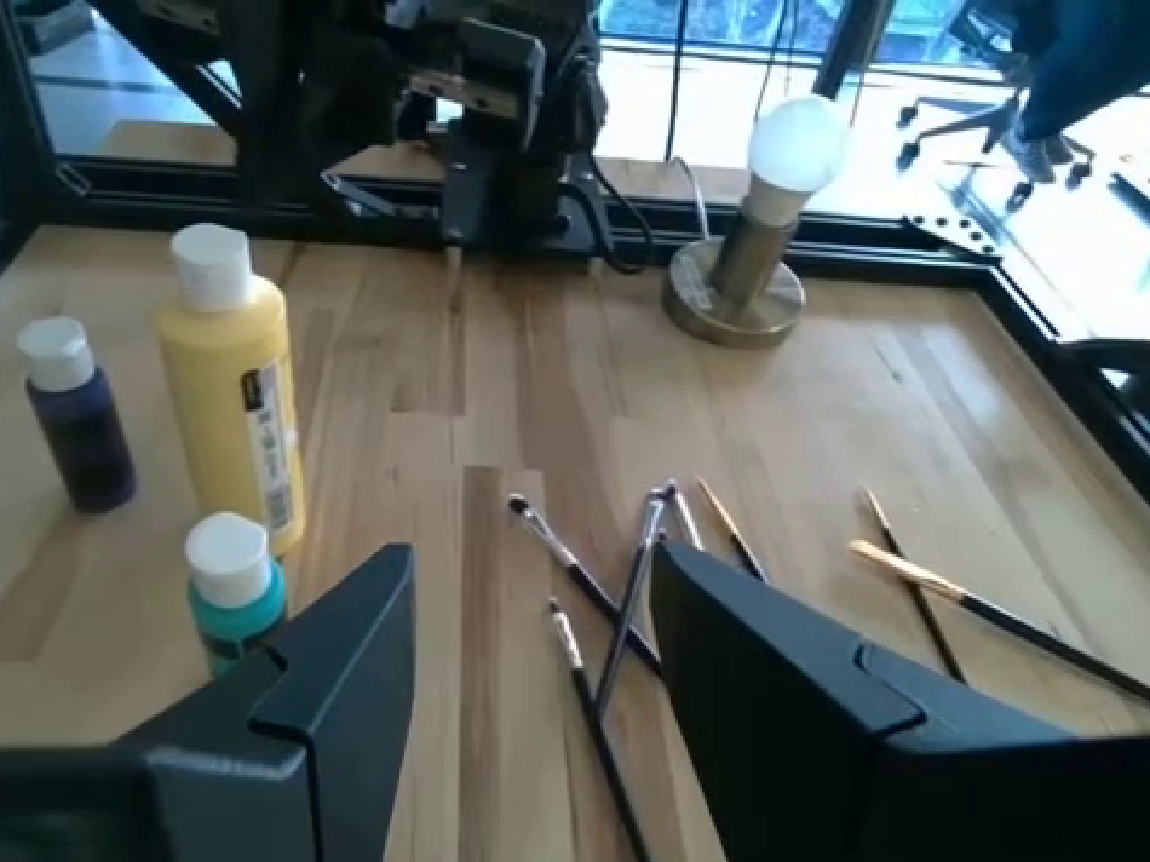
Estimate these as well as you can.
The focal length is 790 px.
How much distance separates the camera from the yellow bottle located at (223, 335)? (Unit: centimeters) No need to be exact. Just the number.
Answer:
29
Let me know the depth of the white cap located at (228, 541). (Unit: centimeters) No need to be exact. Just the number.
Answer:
27
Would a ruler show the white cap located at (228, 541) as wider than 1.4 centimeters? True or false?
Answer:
true
